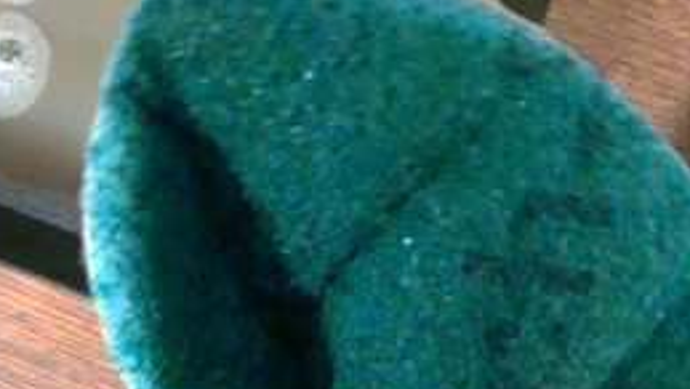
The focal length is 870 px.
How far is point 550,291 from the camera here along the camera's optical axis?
0.08 m

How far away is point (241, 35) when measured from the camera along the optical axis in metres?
0.08

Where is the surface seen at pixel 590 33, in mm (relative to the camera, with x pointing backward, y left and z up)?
(-235, -67, 44)

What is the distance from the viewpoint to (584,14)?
234 millimetres

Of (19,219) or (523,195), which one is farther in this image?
(19,219)

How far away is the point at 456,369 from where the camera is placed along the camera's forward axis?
7.7 cm

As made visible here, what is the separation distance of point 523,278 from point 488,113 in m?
0.01

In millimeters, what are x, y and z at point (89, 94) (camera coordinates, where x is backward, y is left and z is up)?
(-228, 67, 26)

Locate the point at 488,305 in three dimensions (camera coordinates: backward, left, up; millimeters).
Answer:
(-78, -13, -10)

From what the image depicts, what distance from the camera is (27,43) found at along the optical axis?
227mm

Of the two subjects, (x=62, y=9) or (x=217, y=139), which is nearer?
(x=217, y=139)

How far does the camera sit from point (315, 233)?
3.27 inches

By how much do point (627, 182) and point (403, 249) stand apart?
0.02 m

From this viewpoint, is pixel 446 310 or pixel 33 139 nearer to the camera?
pixel 446 310

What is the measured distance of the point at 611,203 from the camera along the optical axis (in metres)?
0.08

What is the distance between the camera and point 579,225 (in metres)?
0.08

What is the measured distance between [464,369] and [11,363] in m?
0.19

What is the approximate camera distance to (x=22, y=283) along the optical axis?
233 millimetres
